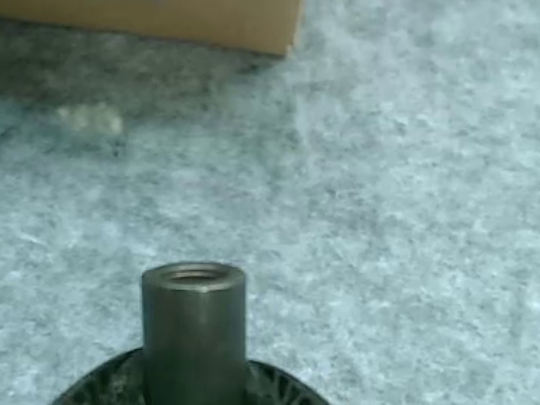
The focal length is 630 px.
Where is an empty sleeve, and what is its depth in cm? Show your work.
Position in the image: (194, 333)
Opposite edges: (144, 371), (247, 368)
Size in the image = sqrt((247 - 144)^2 + (371 - 368)^2) = 103 px
True size: about 1.8 cm
Distance = focal length * true size / size in the image = 630 * 1.8 / 103 = 11.0 cm
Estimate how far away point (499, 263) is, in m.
0.161
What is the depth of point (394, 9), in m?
0.172
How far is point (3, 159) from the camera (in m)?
0.167
